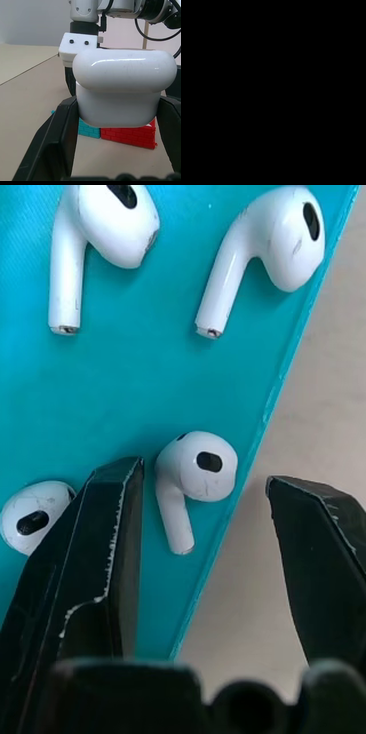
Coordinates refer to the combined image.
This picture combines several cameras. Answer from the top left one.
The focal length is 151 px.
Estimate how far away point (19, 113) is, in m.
0.256
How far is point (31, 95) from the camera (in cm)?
31.3
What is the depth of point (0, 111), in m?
0.262
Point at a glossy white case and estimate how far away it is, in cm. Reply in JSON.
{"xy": [123, 82], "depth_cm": 7.0}
